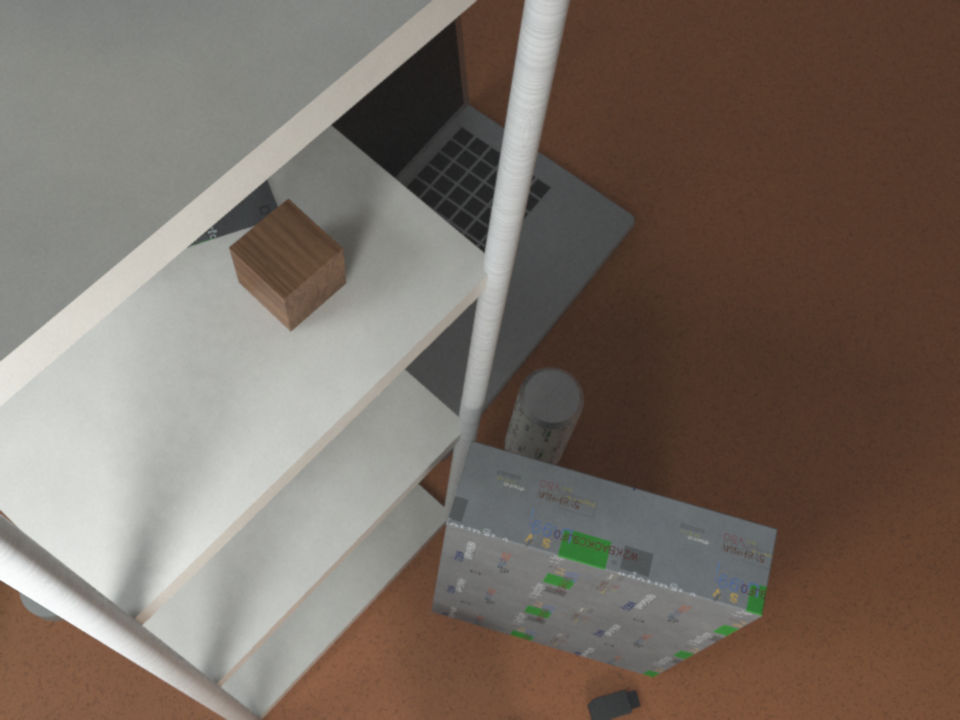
Operator: Width across the block at column 289, row 264, please.
A) 8.3 centimetres
B) 1.6 centimetres
C) 4.8 centimetres
D) 2.7 centimetres
Robot: C) 4.8 centimetres
Operator: So how far is the box at column 596, row 564 from the plug at column 613, row 705?
A) 16.9 centimetres
B) 31.3 centimetres
Robot: B) 31.3 centimetres
